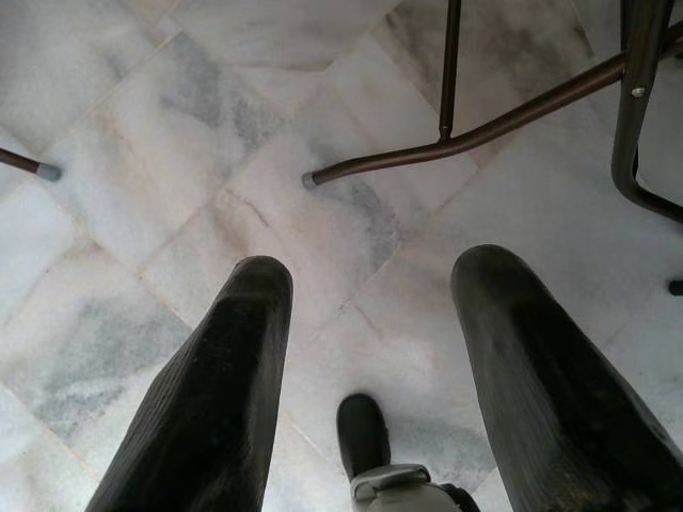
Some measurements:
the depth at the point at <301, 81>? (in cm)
Its depth is about 74.2 centimetres.
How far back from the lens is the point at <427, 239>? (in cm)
68.0 centimetres, roughly.
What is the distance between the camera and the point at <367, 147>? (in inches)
28.1 inches or so.
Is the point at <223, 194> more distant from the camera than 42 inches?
No.
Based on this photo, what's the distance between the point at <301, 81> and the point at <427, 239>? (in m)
Straight line: 0.346 metres.
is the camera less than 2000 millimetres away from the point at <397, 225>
Yes.
